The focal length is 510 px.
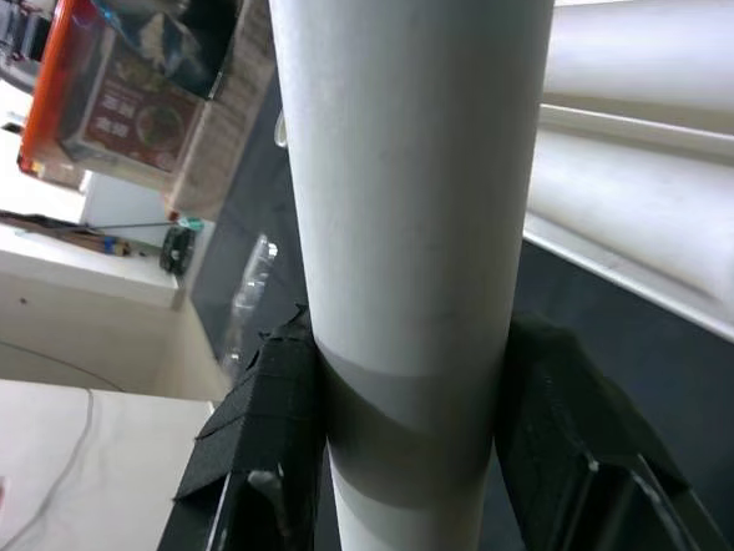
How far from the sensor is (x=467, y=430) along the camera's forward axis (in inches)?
3.17

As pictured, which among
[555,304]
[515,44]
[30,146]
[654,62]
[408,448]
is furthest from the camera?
[30,146]

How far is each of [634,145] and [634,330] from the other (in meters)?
0.072

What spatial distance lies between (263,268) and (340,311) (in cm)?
47.3

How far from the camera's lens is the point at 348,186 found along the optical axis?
0.065 metres

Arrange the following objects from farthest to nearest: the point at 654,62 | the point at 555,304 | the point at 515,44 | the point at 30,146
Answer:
1. the point at 30,146
2. the point at 555,304
3. the point at 654,62
4. the point at 515,44

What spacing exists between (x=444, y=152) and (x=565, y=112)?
0.552 feet

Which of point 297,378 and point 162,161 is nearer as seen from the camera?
point 297,378

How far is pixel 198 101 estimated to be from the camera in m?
1.003

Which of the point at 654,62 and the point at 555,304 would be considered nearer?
the point at 654,62

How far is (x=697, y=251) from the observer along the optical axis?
0.149 meters

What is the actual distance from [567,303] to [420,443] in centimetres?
17.0

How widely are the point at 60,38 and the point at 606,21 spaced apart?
0.984 metres

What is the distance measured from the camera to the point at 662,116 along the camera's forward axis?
0.549 ft

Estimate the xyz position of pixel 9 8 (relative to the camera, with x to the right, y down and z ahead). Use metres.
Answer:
(-0.634, -0.474, 0.906)

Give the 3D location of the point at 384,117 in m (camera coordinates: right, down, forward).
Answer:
(0.002, -0.018, 0.060)

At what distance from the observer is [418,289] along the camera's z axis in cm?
6.7

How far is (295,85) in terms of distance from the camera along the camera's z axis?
6.5 cm

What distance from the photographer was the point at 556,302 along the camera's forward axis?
23.2 cm

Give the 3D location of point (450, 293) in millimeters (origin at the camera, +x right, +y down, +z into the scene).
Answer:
(11, 2, 68)

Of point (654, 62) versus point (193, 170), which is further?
point (193, 170)

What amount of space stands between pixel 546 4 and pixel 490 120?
0.60 inches

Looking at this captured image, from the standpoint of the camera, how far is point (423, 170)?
2.42 inches
